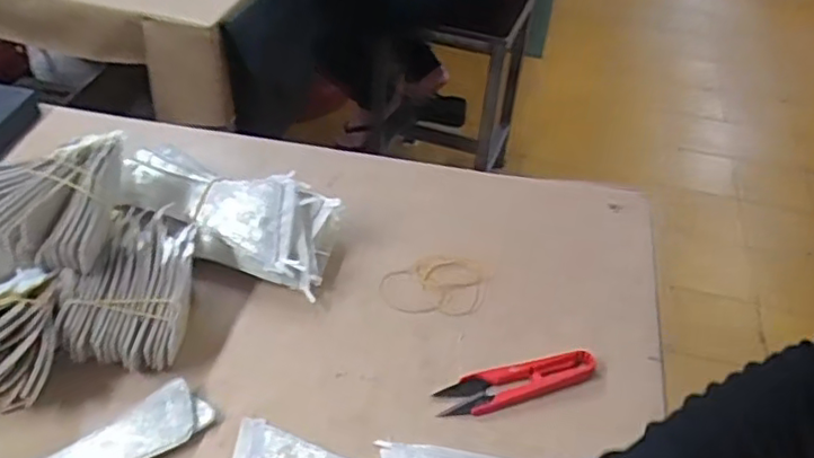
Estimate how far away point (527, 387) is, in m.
0.482
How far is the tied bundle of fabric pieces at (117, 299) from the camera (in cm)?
50.9
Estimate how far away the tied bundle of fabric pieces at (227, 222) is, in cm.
56.3
